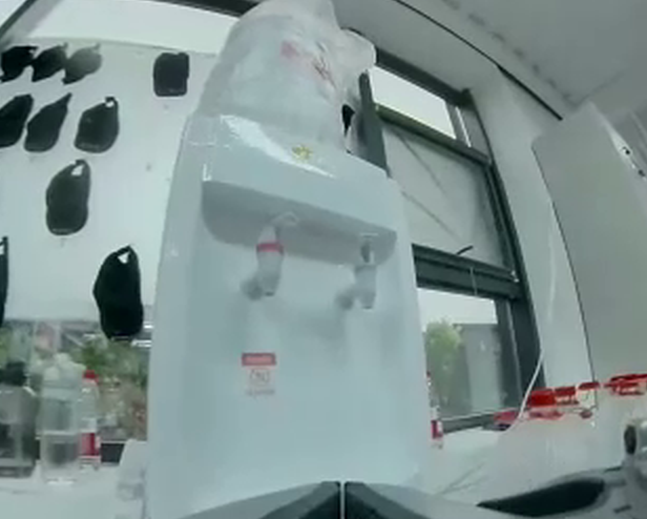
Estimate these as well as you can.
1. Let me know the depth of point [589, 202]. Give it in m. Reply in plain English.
The estimated depth of point [589, 202] from the camera is 1.273 metres.
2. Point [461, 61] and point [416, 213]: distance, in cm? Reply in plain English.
Taking depth into account, point [461, 61] and point [416, 213] are 141.0 centimetres apart.
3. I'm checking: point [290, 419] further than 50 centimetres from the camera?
No
